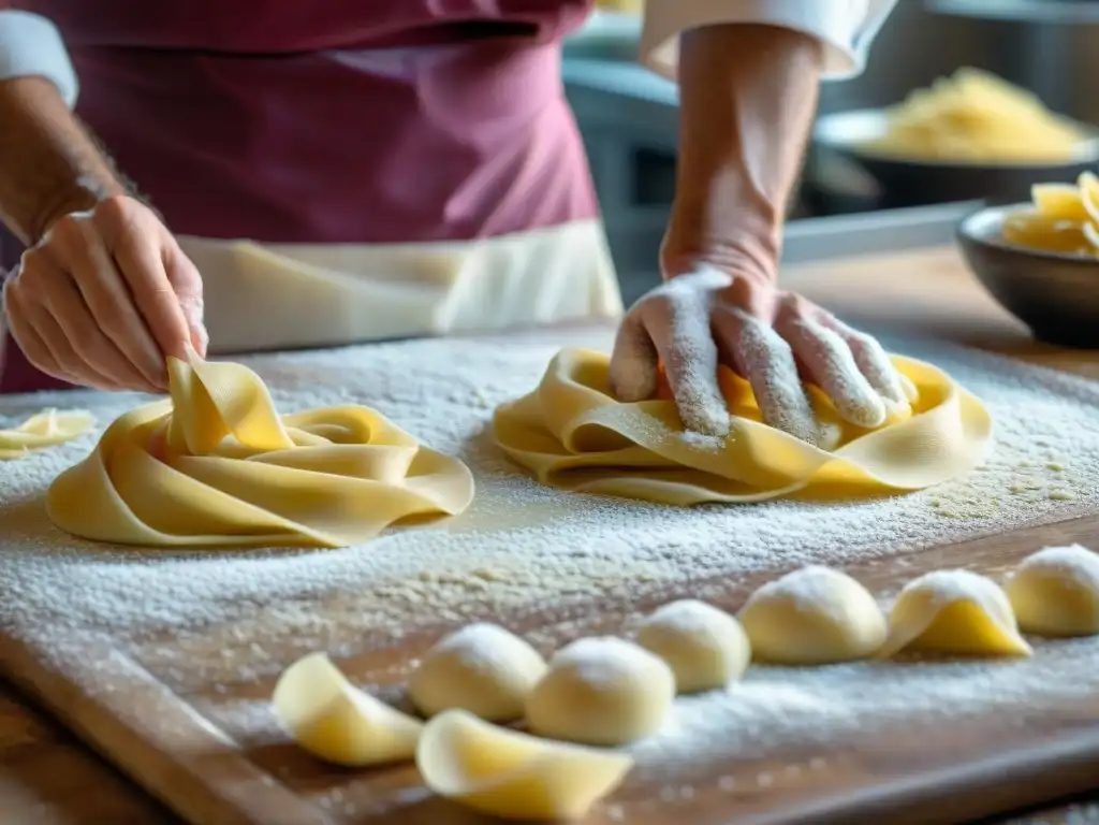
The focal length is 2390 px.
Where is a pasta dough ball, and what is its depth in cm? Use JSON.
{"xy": [812, 619], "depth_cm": 81.4}
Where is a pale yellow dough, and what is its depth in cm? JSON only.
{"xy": [748, 454], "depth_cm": 97.2}
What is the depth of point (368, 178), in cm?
119.2
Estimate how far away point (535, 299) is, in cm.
127.8
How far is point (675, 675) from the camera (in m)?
0.79
